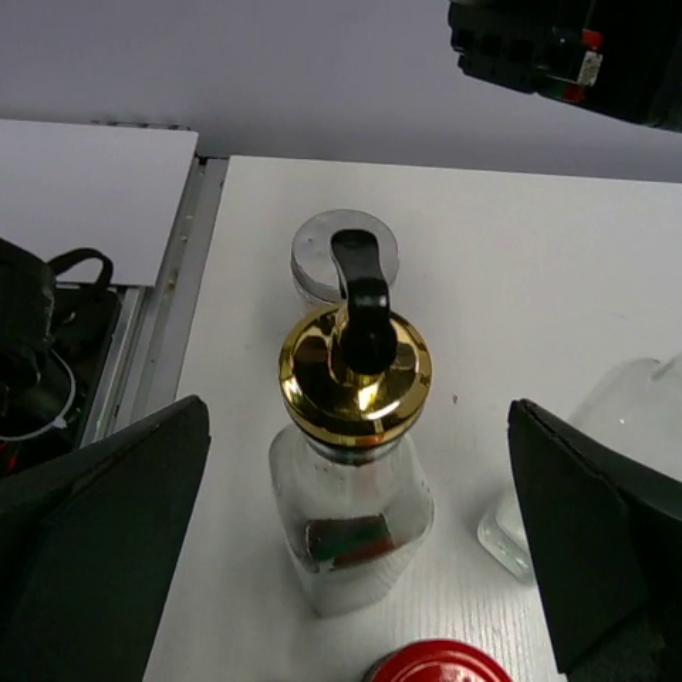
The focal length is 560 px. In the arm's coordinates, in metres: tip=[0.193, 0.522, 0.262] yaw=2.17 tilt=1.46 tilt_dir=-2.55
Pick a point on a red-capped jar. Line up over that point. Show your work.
Red-capped jar: pixel (435, 659)
Going straight down, the gripper lands at: (357, 411)
Offset right in the image ≈ 0.037 m
Offset up in the image ≈ -0.051 m
Image right, in the arm's axes = (cos(yaw), sin(yaw)) = (cos(2.17), sin(2.17)) = (-0.564, 0.826)
Image up, in the arm's axes = (-sin(yaw), cos(yaw)) = (-0.826, -0.564)
Move = offset right × image right + offset up × image up = 0.037 × (-0.564, 0.826) + (-0.051) × (-0.826, -0.564) = (0.021, 0.059) m
Target = tip + move = (0.193, 0.522) + (0.021, 0.059) = (0.214, 0.581) m
Length of the move = √(0.021² + 0.059²) = 0.063 m
Already lined up (within 0.02 m)? 0.063 ≥ 0.02, so no
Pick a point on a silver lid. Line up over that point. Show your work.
Silver lid: pixel (313, 263)
Going straight down, the gripper lands at: (357, 411)
Offset right in the image ≈ -0.023 m
Offset up in the image ≈ 0.132 m
Image right, in the arm's axes = (cos(yaw), sin(yaw)) = (cos(2.17), sin(2.17)) = (-0.564, 0.826)
Image up, in the arm's axes = (-sin(yaw), cos(yaw)) = (-0.826, -0.564)
Move = offset right × image right + offset up × image up = -0.023 × (-0.564, 0.826) + 0.132 × (-0.826, -0.564) = (-0.096, -0.093) m
Target = tip + move = (0.193, 0.522) + (-0.096, -0.093) = (0.097, 0.429) m
Length of the move = √((-0.096)² + (-0.093)²) = 0.134 m
Already lined up (within 0.02 m)? 0.134 ≥ 0.02, so no
